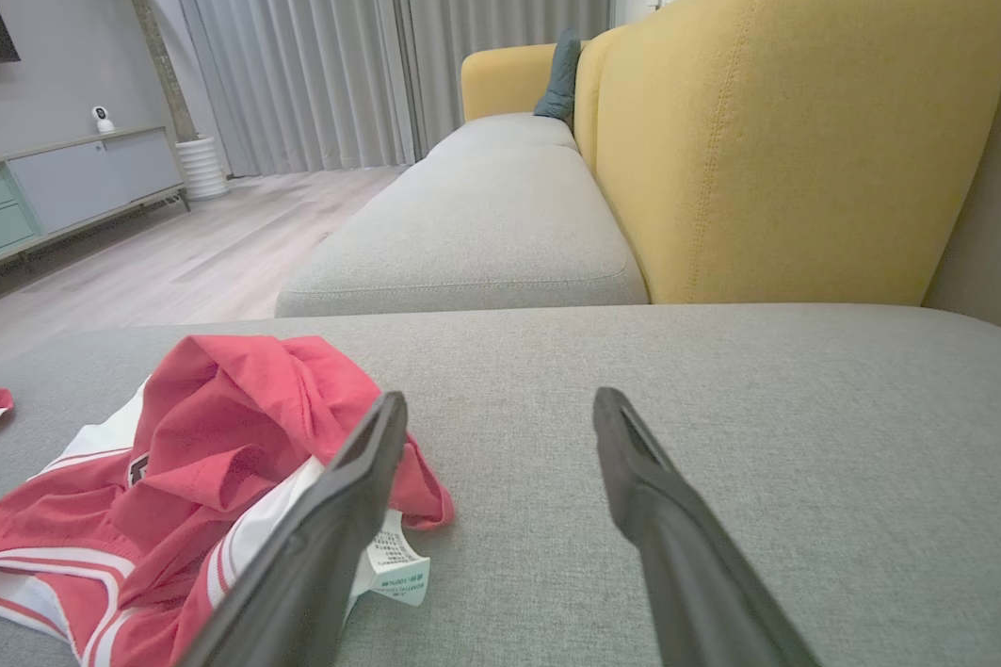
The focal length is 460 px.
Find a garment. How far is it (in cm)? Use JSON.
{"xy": [172, 481], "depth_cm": 20.6}
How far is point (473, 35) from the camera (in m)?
3.163
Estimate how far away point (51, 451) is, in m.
0.328
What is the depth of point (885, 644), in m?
0.182
